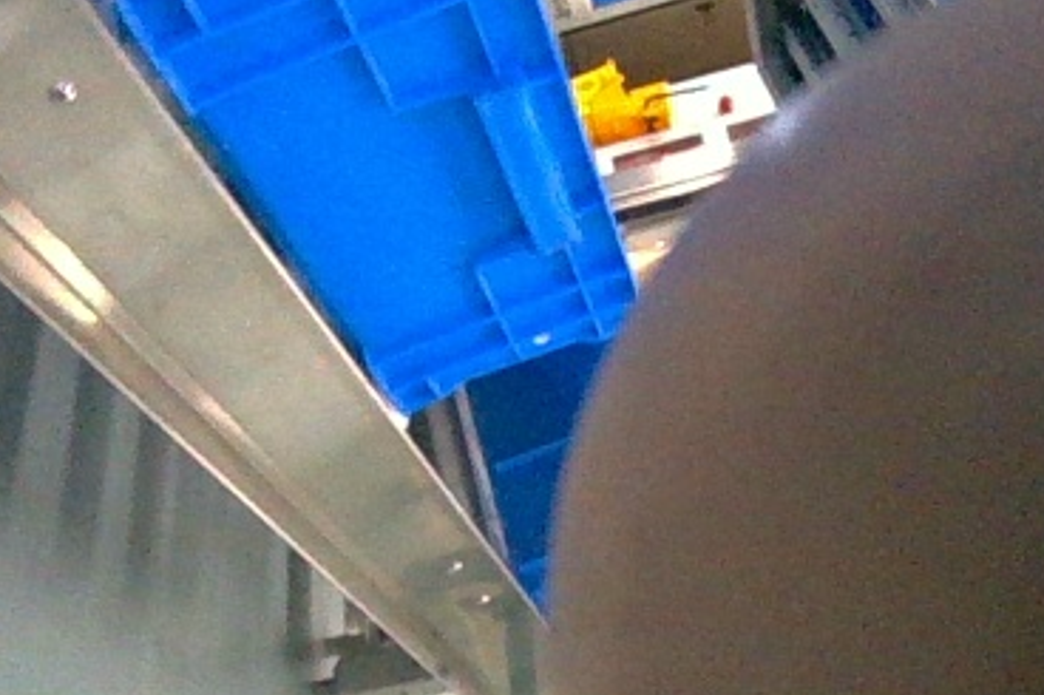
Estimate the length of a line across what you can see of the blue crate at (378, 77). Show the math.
Actual span ≈ 15.0 cm
Endpoints: (209, 137), (546, 18)
Span in the image = sqrt((546 - 209)^2 + (137 - 18)^2) = 357 px
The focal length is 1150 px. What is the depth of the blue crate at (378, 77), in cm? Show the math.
Distance from the camera = focal length * actual span / span in the image = 1150 * 15.0 / 357 = 48.3 cm
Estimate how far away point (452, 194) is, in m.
0.53
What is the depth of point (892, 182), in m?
0.06
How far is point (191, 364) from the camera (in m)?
0.49
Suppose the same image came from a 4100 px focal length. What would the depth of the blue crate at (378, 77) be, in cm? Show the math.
Distance from the camera = focal length * actual span / span in the image = 4100 * 15.0 / 357 = 172.3 cm
